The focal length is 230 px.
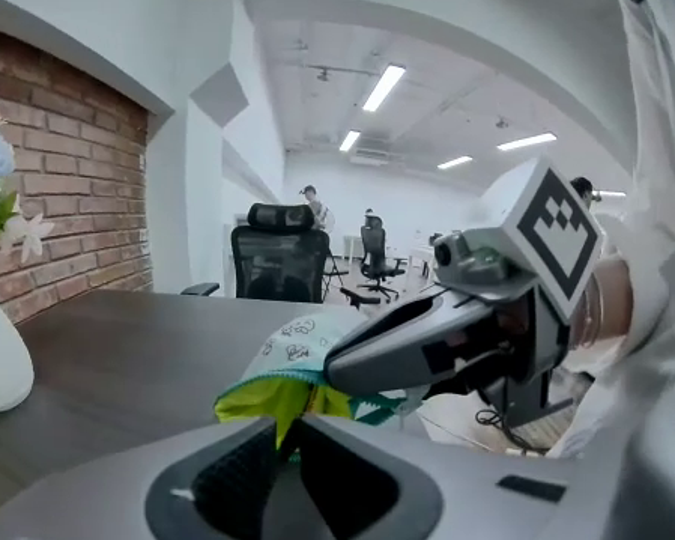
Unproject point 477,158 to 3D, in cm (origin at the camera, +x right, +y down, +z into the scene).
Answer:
(330.3, -262.6, 499.8)

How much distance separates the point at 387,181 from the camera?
5284 millimetres

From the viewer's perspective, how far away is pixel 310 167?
5052 mm

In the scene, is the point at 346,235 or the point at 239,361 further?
the point at 346,235

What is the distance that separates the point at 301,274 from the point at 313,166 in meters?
4.556

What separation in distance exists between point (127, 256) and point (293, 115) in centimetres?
438.5

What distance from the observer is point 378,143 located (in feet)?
16.602

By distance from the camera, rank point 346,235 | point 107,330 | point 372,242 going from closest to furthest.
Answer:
point 107,330 < point 372,242 < point 346,235

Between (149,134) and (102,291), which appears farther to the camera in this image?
(149,134)

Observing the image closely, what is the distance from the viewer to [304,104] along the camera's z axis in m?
3.604

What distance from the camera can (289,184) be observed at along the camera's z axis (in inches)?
196.88

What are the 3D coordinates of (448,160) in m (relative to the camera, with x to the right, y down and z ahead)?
(2.703, -2.641, 5.283)

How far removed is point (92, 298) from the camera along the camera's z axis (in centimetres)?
39.6

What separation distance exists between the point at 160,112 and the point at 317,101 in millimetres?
3601

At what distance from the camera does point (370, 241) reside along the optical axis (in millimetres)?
3221

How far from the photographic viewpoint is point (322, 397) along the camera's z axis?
0.497ft

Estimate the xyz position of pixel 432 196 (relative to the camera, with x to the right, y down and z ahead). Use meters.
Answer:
(2.252, -1.754, 5.401)

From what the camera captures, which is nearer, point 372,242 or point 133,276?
point 133,276

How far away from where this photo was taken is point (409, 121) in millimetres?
4024

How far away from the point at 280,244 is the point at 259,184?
2.054 metres

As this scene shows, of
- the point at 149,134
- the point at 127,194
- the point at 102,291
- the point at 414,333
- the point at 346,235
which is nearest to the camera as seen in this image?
the point at 414,333

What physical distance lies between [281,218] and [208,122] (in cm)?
61.9

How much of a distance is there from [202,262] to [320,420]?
1.076 metres
